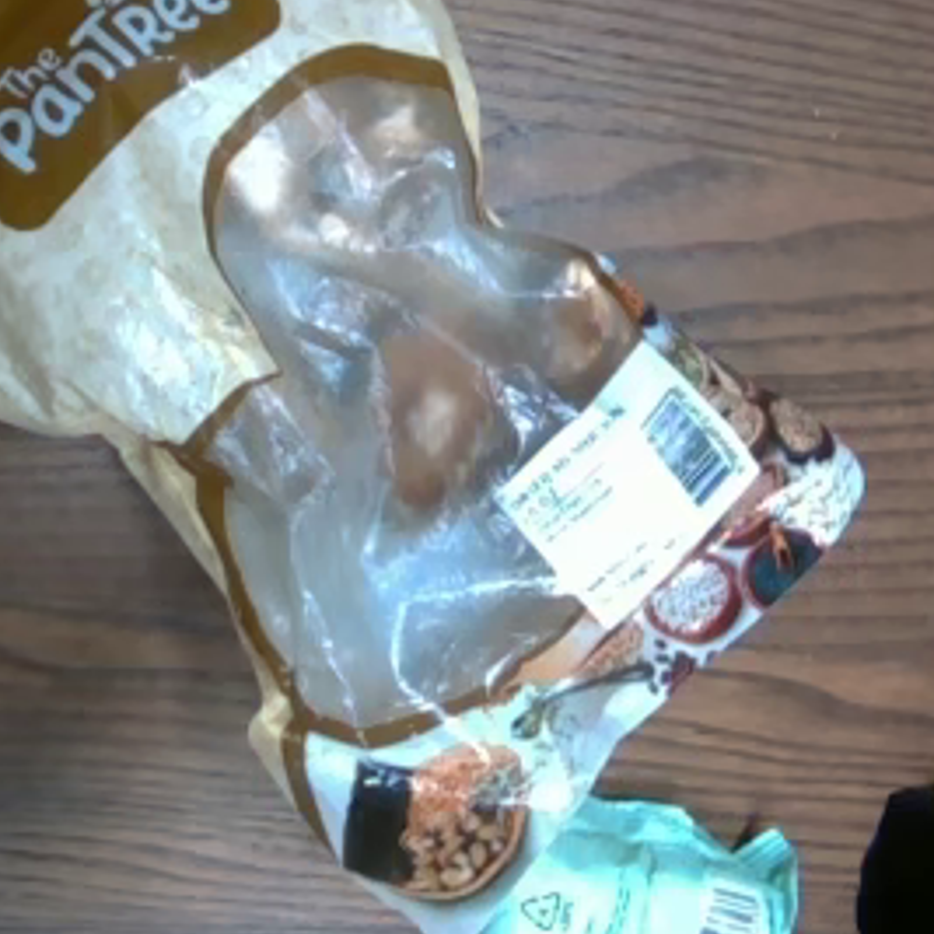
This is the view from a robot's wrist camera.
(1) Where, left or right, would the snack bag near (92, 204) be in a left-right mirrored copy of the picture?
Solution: right
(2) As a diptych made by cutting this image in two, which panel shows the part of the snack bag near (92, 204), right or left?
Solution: left
